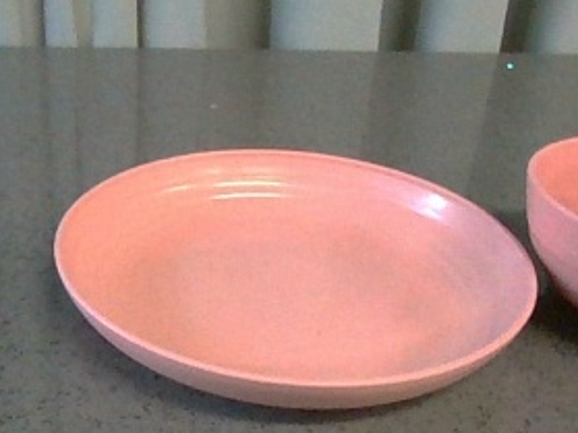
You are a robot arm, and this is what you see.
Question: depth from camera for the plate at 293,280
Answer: Roughly 368 millimeters.

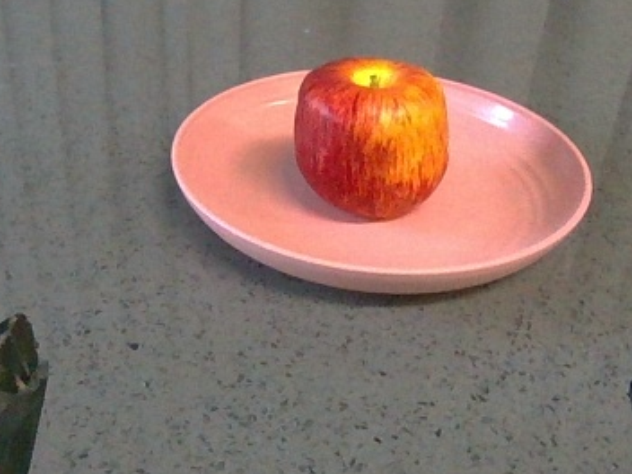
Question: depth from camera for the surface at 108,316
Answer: Roughly 283 millimeters.

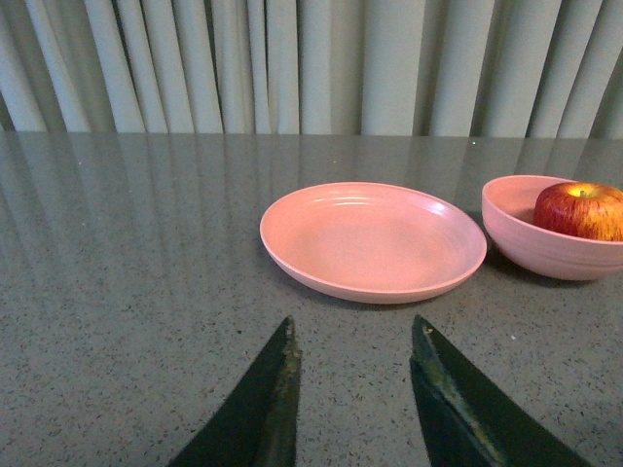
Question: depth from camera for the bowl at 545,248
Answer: Roughly 289 millimeters.

